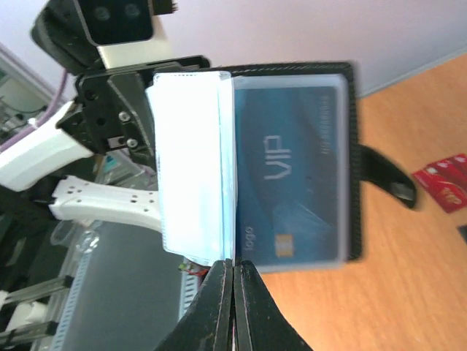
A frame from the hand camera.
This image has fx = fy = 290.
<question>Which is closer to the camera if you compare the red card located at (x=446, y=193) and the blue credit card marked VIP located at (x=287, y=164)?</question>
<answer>the blue credit card marked VIP</answer>
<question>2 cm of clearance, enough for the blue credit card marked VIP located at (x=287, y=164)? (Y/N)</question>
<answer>N</answer>
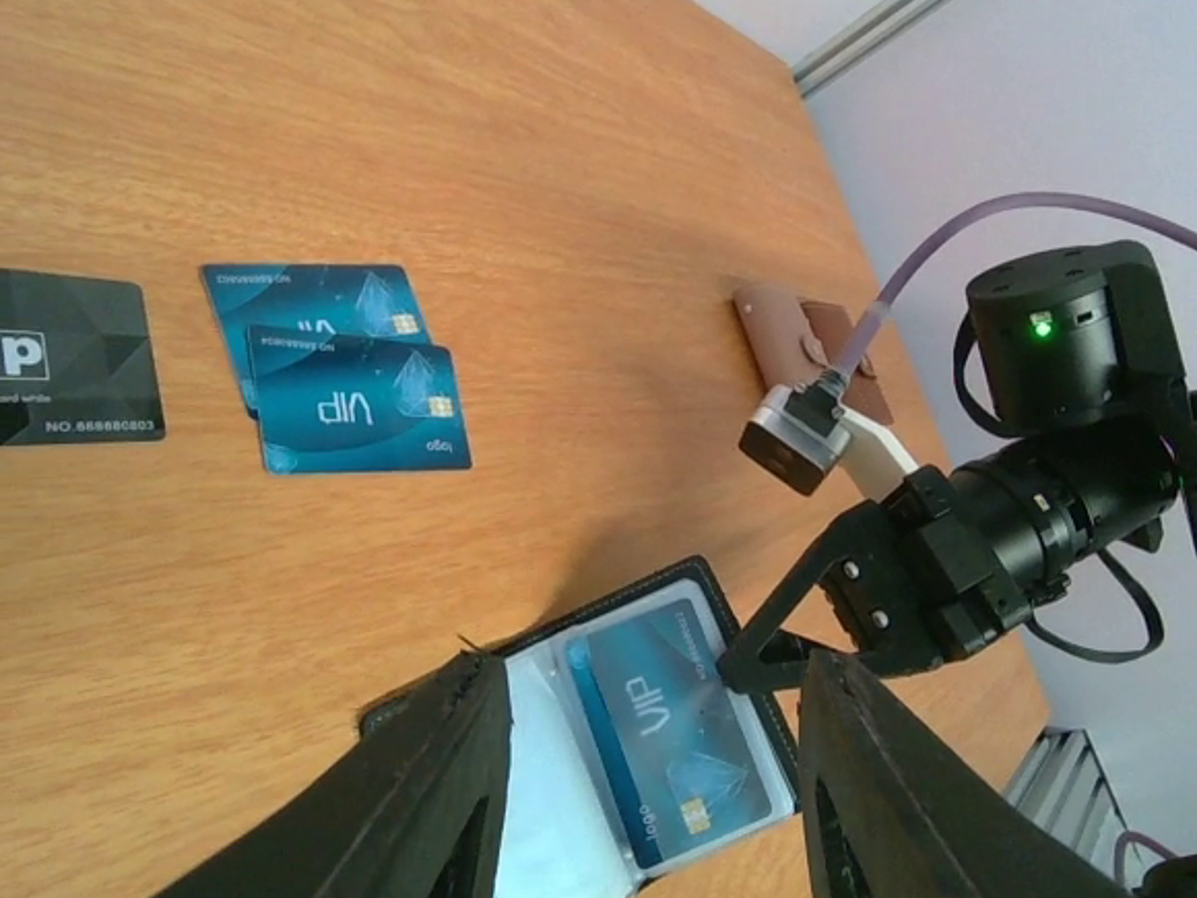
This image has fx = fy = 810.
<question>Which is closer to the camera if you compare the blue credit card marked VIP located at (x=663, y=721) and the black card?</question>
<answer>the black card</answer>
